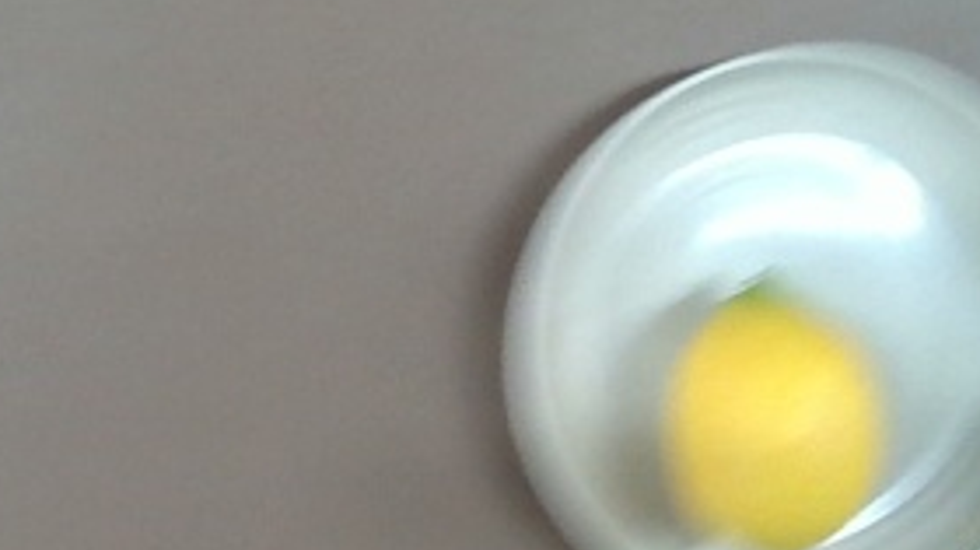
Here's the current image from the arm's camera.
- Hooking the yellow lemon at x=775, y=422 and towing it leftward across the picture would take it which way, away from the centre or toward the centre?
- Toward the centre
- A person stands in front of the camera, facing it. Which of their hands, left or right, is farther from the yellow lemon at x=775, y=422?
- Right
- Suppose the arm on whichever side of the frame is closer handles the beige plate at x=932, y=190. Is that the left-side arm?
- No
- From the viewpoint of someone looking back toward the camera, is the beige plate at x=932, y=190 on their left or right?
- Left
